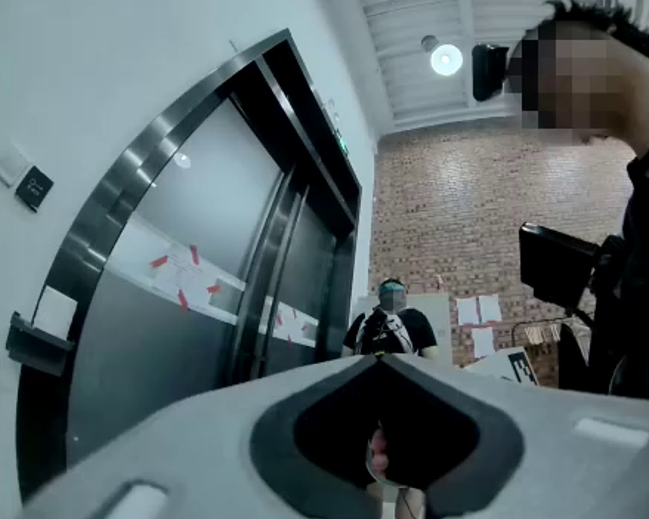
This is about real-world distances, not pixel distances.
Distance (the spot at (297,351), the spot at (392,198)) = 2.7 m
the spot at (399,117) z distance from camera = 4.3 m
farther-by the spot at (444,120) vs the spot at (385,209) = 0.5 m
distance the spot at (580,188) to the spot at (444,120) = 3.1 m
